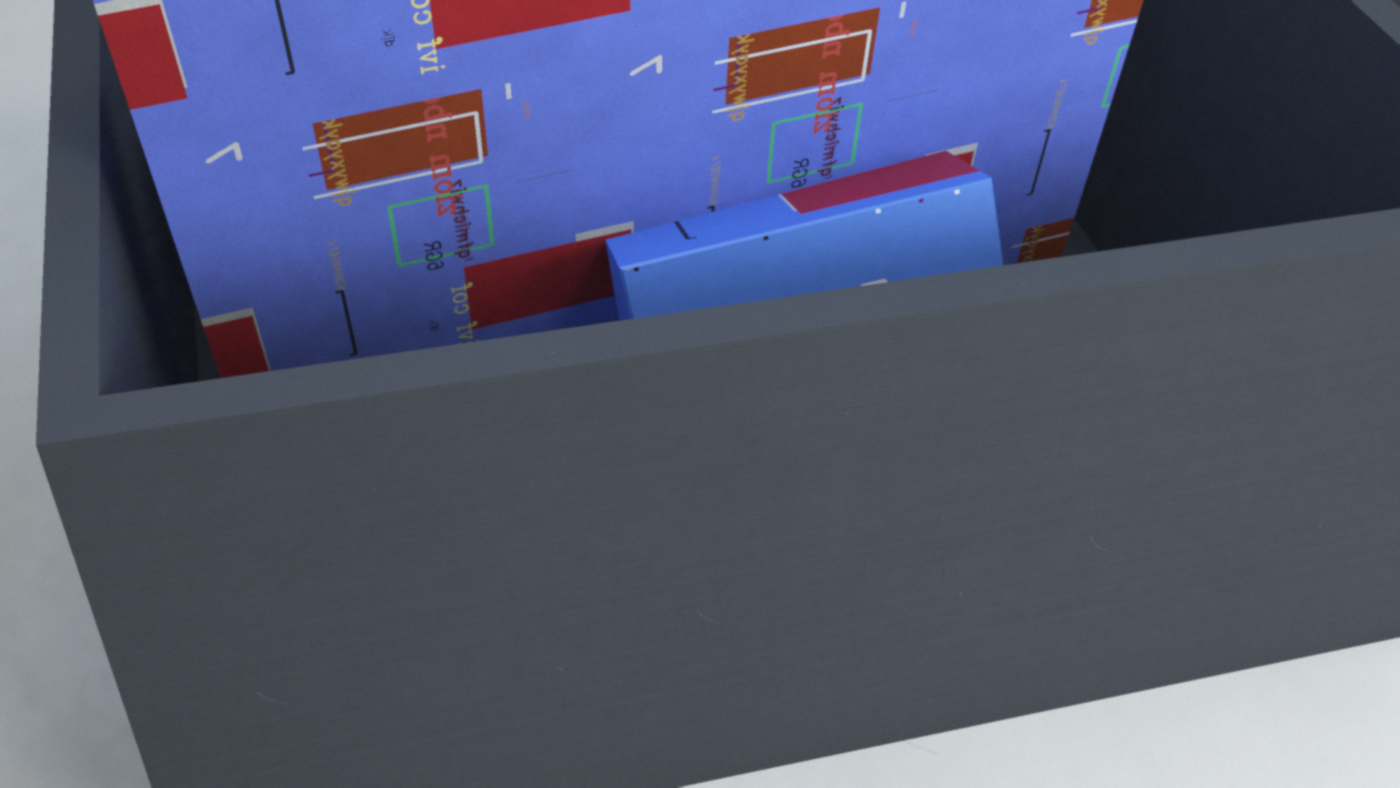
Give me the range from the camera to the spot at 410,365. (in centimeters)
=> ~35.2 cm
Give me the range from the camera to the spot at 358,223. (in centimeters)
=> ~42.5 cm
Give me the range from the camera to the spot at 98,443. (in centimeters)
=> ~33.4 cm
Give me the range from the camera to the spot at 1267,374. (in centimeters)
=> ~41.8 cm
